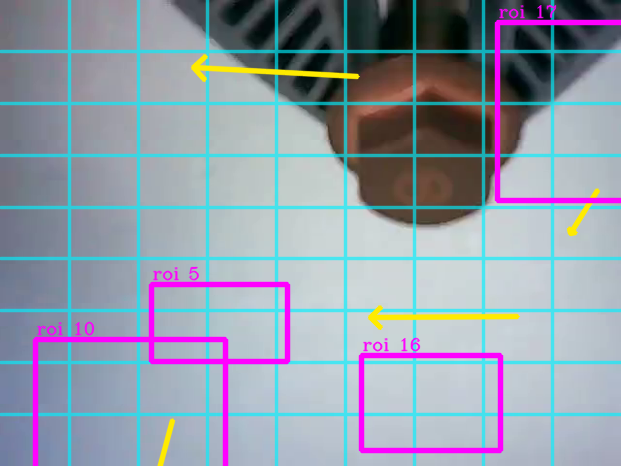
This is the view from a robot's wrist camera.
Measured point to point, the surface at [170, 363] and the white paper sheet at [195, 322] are 0.029 m apart.
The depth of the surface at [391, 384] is 0.271 m.
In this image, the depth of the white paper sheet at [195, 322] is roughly 0.274 m.
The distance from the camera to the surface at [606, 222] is 0.287 m.
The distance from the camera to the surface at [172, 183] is 0.285 m.
